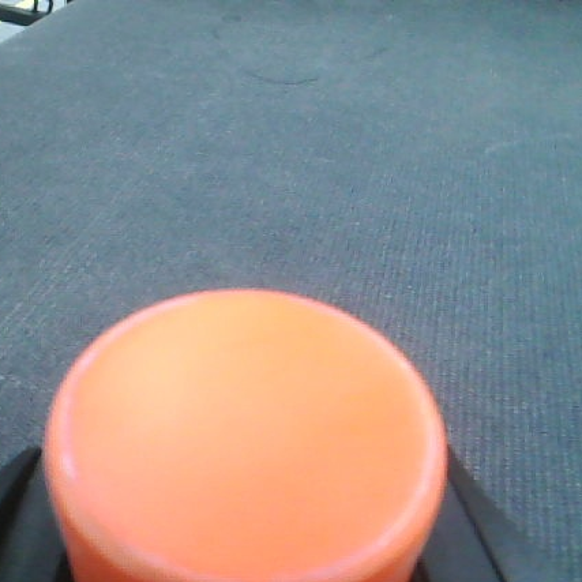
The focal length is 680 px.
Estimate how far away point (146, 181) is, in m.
0.235
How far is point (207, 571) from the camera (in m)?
0.061
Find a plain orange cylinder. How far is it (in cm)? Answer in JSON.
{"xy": [246, 449], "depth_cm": 7.1}
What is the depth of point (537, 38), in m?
0.357
